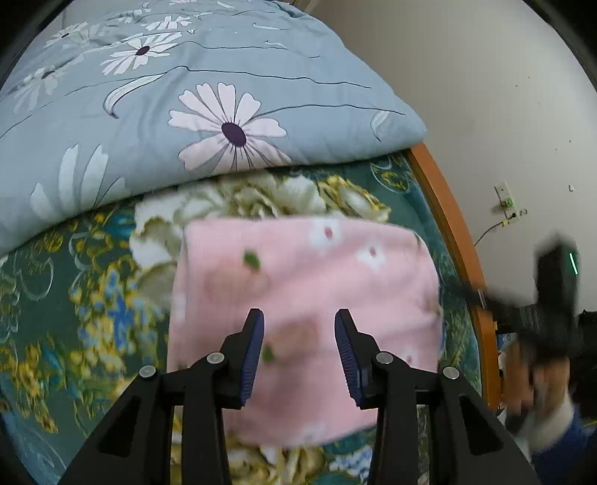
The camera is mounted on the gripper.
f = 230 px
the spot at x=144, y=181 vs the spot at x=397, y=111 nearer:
The spot at x=144, y=181
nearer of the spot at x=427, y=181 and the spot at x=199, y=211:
The spot at x=199, y=211
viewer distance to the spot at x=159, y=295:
7.7 in
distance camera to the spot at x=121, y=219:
7.6 in
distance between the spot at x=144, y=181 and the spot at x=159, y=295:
4.6 in
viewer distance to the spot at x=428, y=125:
41.8 in
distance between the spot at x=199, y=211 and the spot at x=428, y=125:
56.9 in
